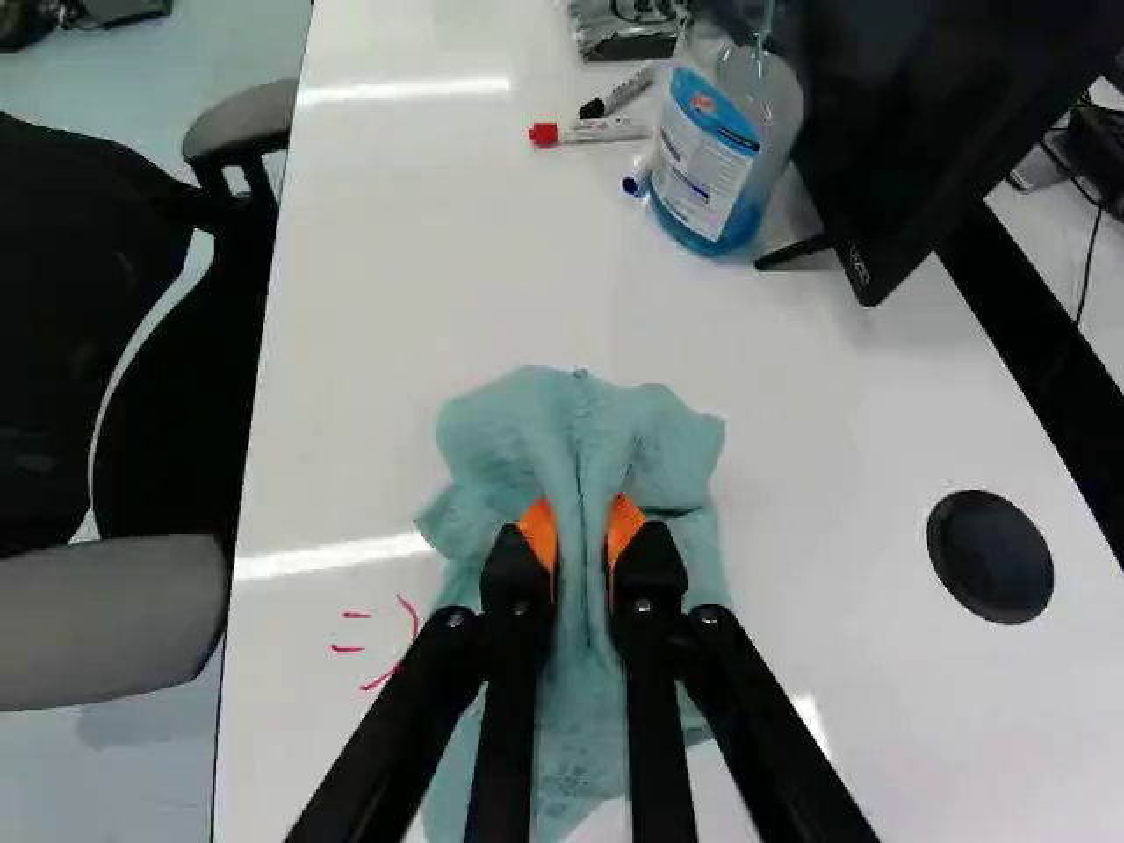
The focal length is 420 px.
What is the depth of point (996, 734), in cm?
24.2
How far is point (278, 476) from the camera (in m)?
0.29
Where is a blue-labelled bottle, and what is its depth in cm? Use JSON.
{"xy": [731, 115], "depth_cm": 28.1}
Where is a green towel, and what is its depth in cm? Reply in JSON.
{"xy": [552, 452], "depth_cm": 14.9}
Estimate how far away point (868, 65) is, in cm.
27.4
